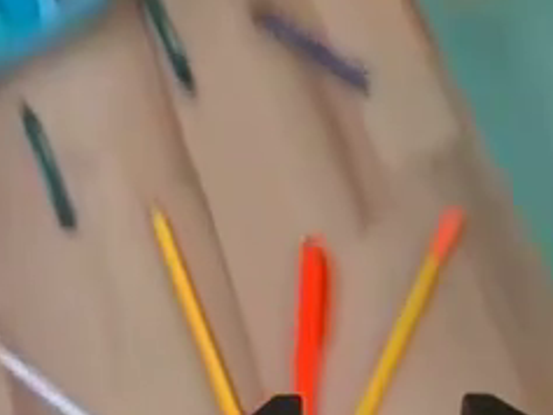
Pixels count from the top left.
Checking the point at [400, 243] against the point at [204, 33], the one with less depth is the point at [400, 243].
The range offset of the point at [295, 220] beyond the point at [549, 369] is 2.5 inches.
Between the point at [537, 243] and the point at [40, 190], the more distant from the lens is the point at [40, 190].
